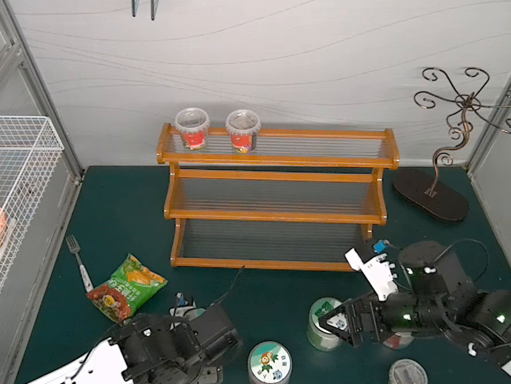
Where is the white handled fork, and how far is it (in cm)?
(74, 246), 106.4 cm
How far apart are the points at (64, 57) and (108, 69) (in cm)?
10.6
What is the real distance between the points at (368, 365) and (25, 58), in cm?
101.1
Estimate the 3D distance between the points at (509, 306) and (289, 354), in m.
0.421
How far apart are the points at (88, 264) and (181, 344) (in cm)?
56.6
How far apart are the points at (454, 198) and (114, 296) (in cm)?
92.0
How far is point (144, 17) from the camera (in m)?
0.766
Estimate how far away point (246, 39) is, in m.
0.961
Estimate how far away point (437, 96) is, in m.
0.958
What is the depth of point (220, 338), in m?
0.574
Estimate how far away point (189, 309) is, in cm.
66.7
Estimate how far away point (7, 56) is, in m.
0.910
